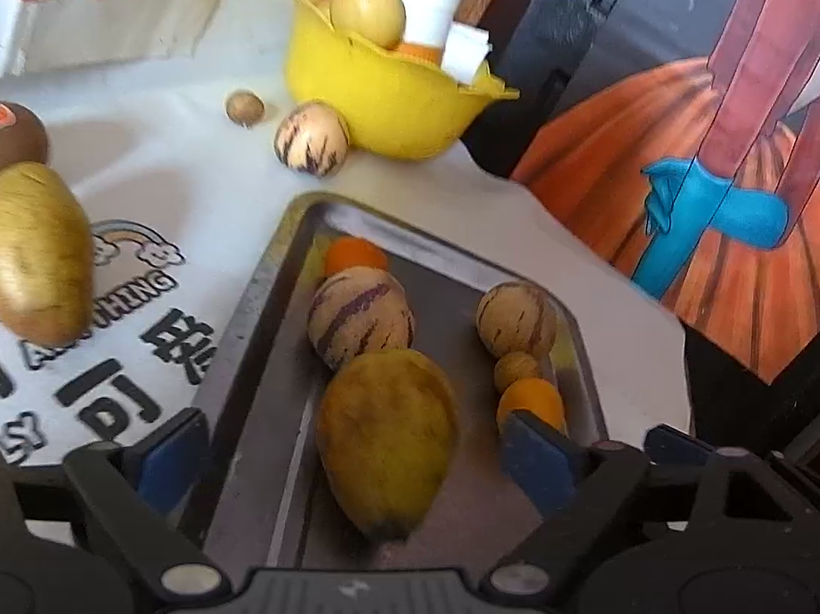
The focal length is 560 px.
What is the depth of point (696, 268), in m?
0.75
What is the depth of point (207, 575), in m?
0.06
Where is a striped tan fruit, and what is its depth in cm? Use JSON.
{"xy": [360, 311], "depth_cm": 23.9}
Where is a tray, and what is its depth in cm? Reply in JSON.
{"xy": [264, 505], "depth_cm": 18.7}
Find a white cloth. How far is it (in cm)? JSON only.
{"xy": [133, 168], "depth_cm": 31.2}
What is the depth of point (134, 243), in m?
0.26
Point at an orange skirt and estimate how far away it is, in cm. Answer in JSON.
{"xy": [755, 300], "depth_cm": 73.4}
